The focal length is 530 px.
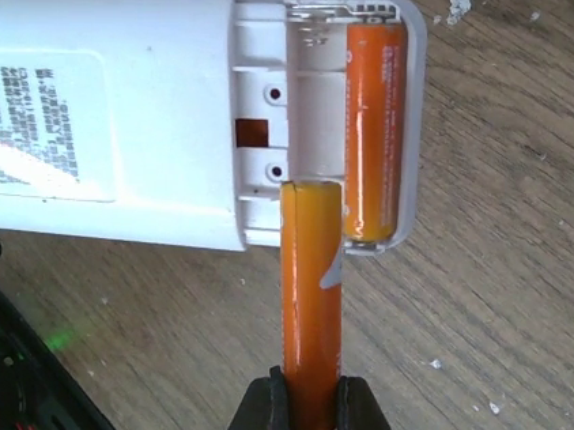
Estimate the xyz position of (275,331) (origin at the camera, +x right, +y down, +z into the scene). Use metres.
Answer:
(-0.006, 0.063, 0.290)

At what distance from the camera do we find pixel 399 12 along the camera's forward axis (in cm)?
9.8

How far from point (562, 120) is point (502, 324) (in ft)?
0.303

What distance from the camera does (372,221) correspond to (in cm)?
10.8

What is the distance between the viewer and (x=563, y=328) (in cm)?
21.9

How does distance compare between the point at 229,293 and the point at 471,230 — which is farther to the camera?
the point at 229,293

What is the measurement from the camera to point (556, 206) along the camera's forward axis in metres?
0.215

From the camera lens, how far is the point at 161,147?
112mm

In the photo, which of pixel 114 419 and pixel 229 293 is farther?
pixel 114 419

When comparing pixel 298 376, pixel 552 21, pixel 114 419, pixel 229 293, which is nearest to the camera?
pixel 298 376

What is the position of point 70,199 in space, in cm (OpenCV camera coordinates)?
(-4.8, -0.3, 12.2)

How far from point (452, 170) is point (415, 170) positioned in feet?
0.434

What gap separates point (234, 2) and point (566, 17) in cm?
16.4

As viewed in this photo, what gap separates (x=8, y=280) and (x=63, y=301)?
0.180 ft

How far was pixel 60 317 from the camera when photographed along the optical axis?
371mm

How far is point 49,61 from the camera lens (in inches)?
4.40

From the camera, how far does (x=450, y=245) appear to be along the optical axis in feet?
0.783

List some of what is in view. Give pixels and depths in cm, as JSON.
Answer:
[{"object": "battery", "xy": [309, 300], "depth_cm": 8.5}, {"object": "remote control", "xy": [101, 40], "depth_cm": 10.8}]
